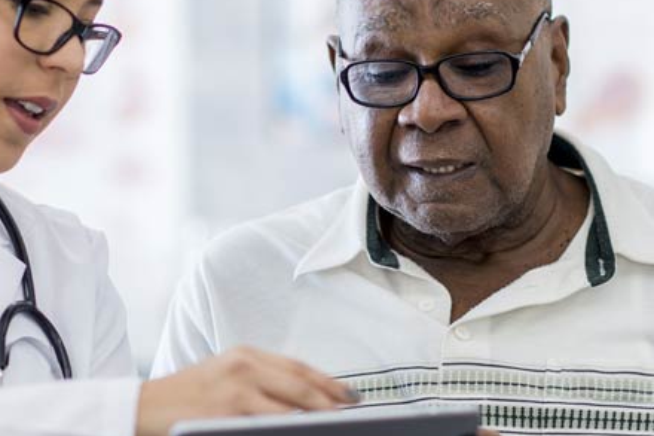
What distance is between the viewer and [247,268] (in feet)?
6.13

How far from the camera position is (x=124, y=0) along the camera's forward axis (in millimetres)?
3538

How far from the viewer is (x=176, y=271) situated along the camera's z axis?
3.53m

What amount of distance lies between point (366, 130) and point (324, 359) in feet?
0.93

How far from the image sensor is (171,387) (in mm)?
1158

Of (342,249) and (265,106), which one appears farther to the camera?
(265,106)

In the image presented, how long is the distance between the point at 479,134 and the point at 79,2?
0.51 metres

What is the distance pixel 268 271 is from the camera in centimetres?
186

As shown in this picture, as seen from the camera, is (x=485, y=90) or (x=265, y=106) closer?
(x=485, y=90)

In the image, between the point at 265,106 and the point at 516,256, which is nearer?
the point at 516,256

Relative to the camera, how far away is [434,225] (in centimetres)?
173

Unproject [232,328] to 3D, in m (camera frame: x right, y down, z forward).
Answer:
(-0.12, 0.14, 1.84)

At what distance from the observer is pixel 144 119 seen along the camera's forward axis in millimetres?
3537

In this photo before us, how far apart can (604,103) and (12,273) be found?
2096 millimetres

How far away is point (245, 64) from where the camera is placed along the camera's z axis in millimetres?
3527

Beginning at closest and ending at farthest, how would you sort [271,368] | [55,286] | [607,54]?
[271,368] < [55,286] < [607,54]

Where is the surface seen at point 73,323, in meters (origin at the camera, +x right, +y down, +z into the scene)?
(-0.28, 0.12, 1.59)

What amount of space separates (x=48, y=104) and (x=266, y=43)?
2.08 m

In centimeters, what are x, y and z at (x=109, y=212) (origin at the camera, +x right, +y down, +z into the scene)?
(-53, -1, 356)

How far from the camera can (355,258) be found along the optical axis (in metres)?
1.82

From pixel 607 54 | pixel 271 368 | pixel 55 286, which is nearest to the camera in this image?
pixel 271 368

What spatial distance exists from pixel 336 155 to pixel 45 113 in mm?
2079

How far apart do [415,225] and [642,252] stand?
0.27 metres
